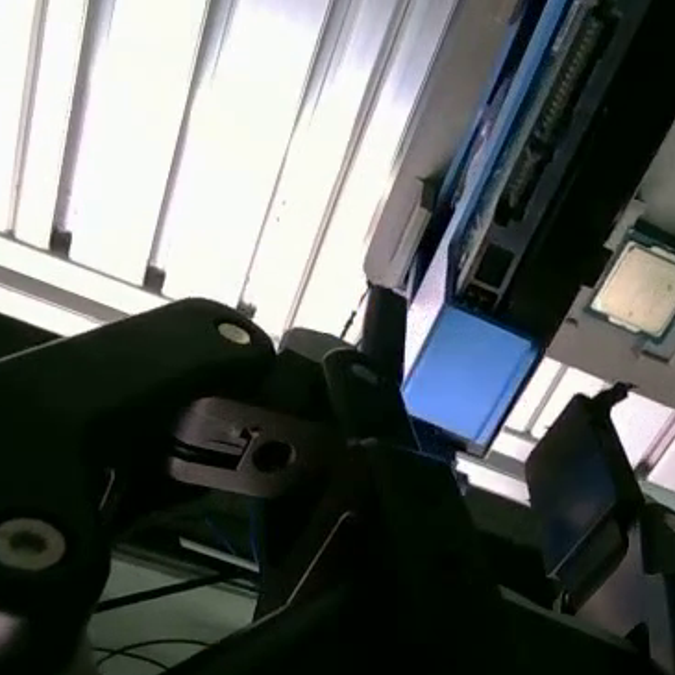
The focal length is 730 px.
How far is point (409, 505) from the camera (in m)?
0.09
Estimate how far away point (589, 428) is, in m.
0.14
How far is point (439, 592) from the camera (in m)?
0.08
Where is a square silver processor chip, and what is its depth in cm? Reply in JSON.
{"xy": [646, 287], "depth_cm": 28.5}
